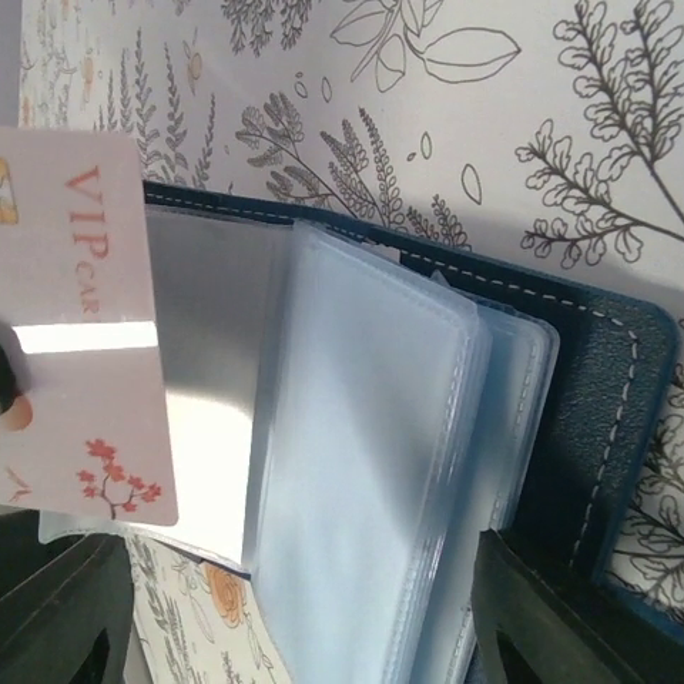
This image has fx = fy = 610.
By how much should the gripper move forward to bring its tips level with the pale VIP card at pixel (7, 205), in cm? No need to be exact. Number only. 3
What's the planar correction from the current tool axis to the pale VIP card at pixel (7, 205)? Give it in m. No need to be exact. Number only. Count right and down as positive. -0.05, -0.05
